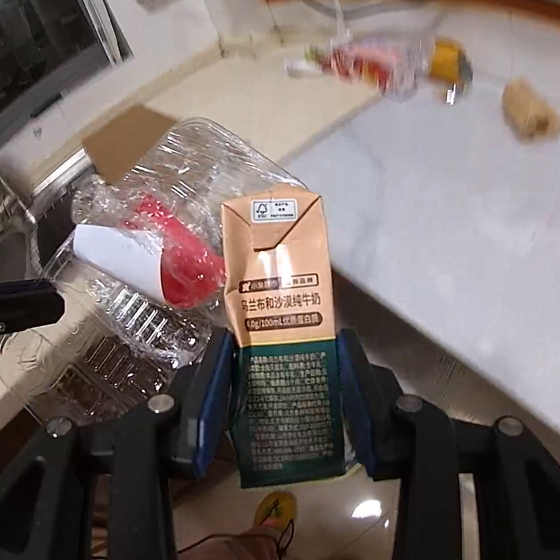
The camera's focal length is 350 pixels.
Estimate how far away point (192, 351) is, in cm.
15.3
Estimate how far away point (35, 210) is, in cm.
57.3
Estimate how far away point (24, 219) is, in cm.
55.7
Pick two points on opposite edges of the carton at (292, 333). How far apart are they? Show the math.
Physical span ≈ 3.3 cm
Edge pixels: (236, 337), (335, 330)
Apparent span = √((335 - 236)² + (337 - 330)²) = 99 px
